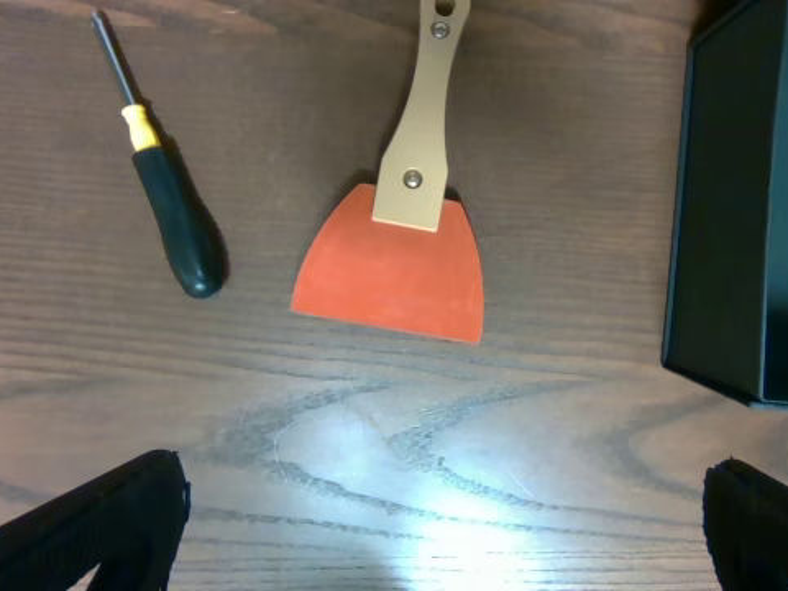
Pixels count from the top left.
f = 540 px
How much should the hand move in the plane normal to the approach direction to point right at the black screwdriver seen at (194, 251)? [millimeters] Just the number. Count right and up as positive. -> (-123, -21)
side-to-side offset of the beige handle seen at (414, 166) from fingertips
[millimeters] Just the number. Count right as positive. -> -17
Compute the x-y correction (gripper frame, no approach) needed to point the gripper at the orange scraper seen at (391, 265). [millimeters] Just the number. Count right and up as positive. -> (-29, -32)
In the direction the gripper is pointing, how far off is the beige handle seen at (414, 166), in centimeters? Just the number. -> 19.7
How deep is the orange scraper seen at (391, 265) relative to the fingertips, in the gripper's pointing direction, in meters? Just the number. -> 0.178
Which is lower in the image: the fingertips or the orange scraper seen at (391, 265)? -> the fingertips
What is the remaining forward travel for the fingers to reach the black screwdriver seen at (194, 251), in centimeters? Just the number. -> 16.9
